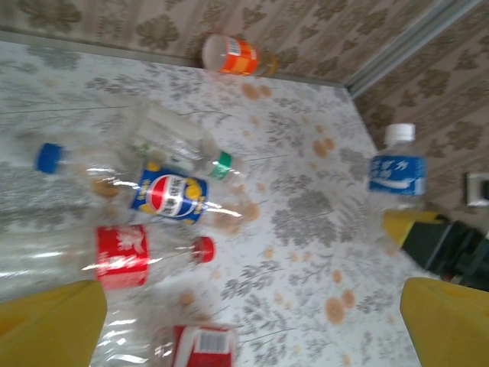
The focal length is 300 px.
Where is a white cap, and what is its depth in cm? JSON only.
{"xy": [396, 131], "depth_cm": 37.0}
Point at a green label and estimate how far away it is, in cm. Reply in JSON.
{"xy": [223, 164], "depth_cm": 39.4}
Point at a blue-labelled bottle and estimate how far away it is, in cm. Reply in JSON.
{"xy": [398, 167], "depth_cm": 35.3}
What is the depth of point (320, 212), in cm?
53.0
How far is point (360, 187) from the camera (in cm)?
62.8
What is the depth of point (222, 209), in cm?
35.9
